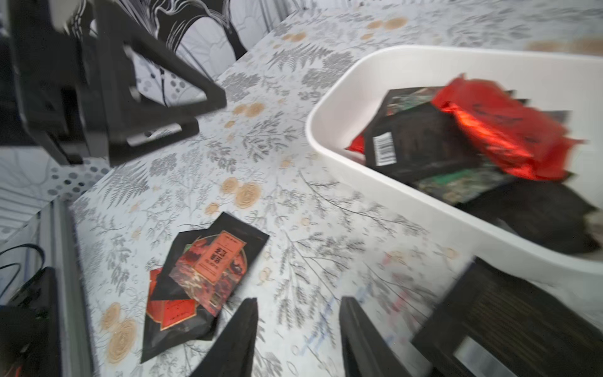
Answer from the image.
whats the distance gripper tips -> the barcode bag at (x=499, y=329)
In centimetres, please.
Distance is 14.2 centimetres.

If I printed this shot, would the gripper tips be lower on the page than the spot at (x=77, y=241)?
Yes.

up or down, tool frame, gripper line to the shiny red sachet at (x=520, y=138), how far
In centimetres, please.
Roughly 5.2 centimetres up.

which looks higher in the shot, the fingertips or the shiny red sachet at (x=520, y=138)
The shiny red sachet at (x=520, y=138) is higher in the shot.

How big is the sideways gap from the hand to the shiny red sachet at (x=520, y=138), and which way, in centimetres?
15.2 centimetres right, approximately.

